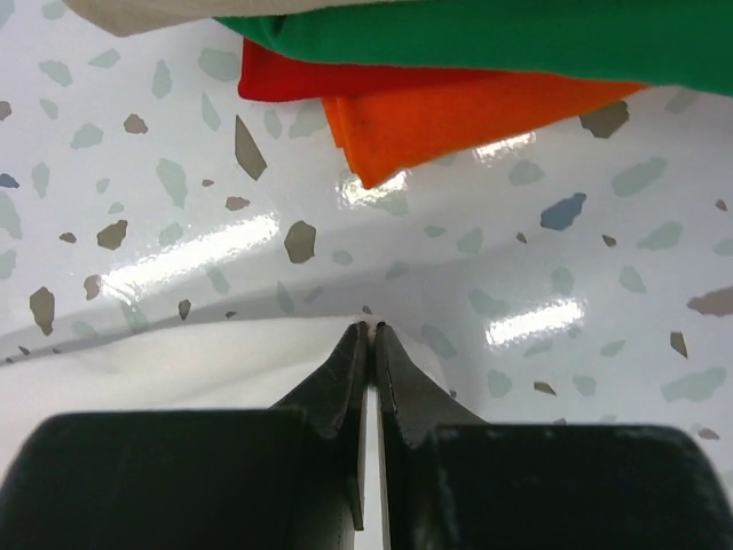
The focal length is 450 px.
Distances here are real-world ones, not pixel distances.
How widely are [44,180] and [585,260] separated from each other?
0.246 meters

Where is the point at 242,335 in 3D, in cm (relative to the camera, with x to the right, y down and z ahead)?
(-5.8, 2.3, 19.5)

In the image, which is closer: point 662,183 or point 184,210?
point 662,183

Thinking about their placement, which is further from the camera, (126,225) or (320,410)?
(126,225)

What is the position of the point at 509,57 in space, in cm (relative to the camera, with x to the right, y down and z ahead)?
(3.5, -5.8, 11.6)

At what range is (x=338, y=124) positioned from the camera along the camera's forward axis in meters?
0.170

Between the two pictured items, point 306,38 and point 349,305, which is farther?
point 349,305

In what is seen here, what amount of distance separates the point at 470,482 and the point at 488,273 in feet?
0.546

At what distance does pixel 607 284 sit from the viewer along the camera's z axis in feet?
0.609

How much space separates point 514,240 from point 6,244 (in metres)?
0.242

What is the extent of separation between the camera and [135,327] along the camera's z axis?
22.0cm

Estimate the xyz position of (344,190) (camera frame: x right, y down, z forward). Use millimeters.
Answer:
(-13, -39, 191)

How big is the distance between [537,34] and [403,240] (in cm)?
9.7

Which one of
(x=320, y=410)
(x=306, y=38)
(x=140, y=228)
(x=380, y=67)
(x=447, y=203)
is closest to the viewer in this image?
(x=320, y=410)

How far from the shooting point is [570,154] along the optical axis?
176 millimetres

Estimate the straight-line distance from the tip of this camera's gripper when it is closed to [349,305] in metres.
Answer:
0.055

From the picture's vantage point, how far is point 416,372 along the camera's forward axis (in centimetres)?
10.1

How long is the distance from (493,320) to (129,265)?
0.170m

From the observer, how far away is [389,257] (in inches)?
7.68

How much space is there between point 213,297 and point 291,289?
0.126 ft

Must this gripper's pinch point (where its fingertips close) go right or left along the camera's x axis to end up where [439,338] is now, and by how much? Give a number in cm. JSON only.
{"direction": "right", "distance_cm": 3.0}

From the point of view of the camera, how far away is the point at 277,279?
0.670 ft

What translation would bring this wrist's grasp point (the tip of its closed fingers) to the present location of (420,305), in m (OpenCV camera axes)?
(0.021, -0.008, 0.049)

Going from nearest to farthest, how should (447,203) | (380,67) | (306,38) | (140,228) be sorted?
1. (306,38)
2. (380,67)
3. (447,203)
4. (140,228)

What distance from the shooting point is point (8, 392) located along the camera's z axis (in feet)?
0.738

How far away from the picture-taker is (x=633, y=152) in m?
0.173

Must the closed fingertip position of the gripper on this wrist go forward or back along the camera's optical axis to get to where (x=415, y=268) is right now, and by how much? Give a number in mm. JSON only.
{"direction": "forward", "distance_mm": 46}
